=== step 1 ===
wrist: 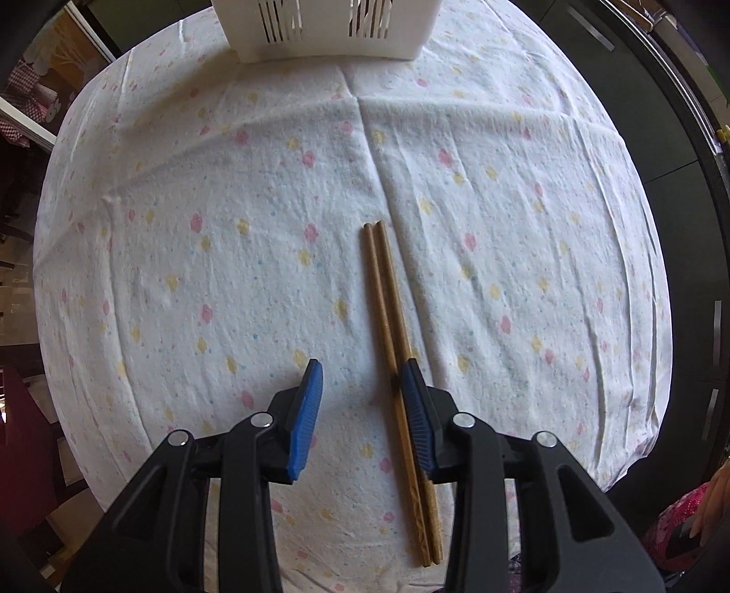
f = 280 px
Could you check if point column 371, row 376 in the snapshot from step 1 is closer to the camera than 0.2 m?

Yes

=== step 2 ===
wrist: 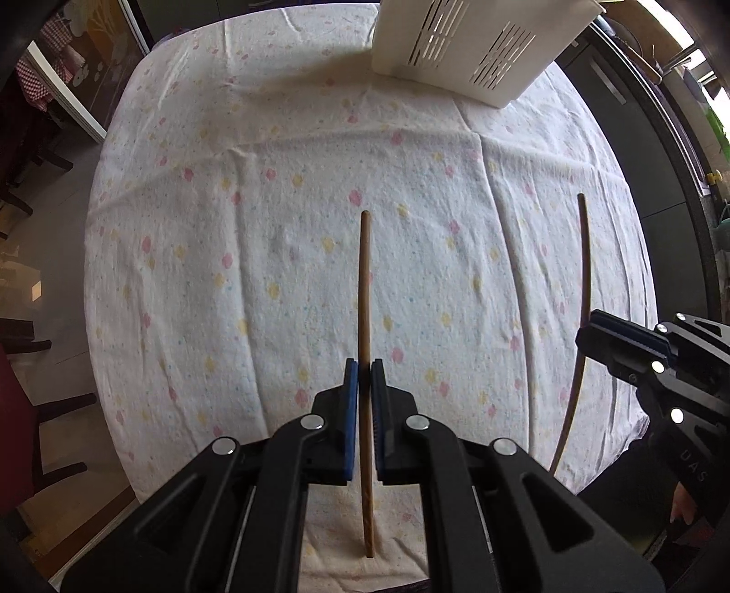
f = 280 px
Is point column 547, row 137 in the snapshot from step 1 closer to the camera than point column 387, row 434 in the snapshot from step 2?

No

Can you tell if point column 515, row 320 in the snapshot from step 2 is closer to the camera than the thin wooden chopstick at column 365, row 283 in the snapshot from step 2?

No

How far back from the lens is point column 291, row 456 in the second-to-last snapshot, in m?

0.070

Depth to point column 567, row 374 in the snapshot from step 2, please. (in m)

0.180

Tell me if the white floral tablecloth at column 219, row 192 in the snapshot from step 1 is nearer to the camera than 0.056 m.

No

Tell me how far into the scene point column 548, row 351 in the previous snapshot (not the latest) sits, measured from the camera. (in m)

0.141

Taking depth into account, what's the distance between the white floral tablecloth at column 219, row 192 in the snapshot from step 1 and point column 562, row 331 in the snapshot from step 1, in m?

0.219

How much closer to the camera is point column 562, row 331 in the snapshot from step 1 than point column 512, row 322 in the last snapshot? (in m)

0.033

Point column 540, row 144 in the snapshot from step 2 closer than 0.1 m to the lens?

No

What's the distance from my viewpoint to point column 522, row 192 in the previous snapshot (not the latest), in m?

0.144

